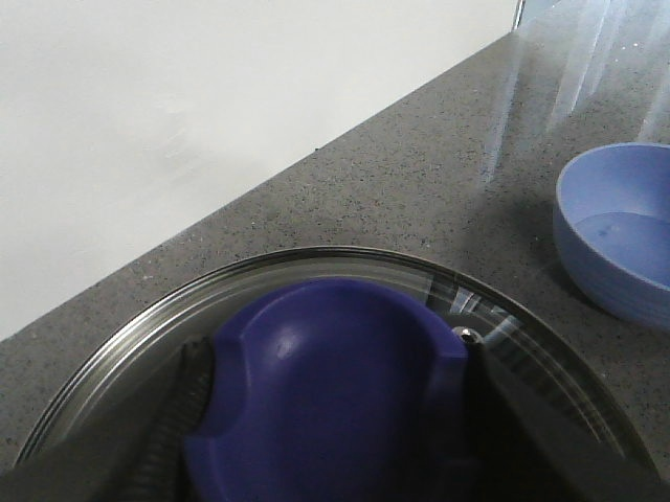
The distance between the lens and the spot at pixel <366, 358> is 11.3 centimetres.
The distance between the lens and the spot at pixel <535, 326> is 17.0 centimetres.
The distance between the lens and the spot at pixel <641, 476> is 6.8 centimetres.
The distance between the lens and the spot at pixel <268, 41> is 38.7 centimetres.
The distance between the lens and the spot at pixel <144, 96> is 33.5 centimetres.
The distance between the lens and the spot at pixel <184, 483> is 9.4 centimetres.
